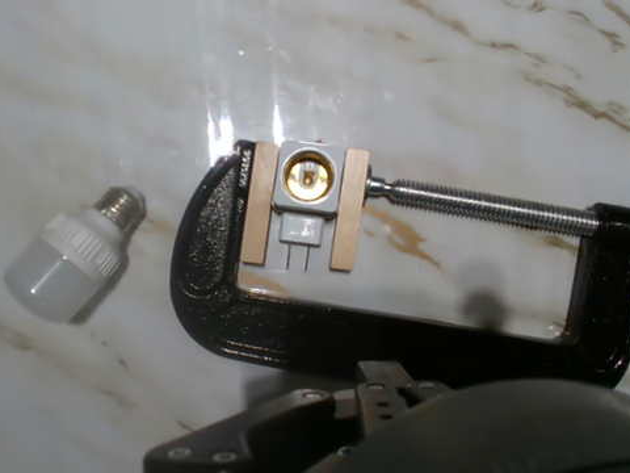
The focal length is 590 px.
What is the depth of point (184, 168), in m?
0.388
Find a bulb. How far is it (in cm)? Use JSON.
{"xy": [72, 258], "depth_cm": 34.3}
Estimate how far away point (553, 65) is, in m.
0.386
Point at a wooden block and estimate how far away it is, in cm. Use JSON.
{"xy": [264, 163], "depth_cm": 36.3}
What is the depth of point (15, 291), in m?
0.344
